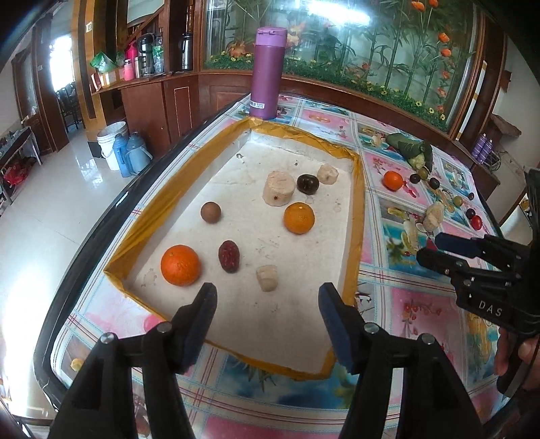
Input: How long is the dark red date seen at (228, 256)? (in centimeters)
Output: About 3.0 centimeters.
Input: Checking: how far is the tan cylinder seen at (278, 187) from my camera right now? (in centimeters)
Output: About 22.1 centimeters.
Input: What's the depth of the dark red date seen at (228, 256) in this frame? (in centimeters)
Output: About 17.8 centimeters.
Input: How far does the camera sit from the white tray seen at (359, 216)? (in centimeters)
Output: About 19.6 centimeters.
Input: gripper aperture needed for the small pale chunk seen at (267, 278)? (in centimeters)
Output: About 1.8 centimeters.
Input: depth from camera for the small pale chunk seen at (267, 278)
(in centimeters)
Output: About 17.8 centimeters.
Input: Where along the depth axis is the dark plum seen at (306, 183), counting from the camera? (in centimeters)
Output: About 24.7 centimeters.
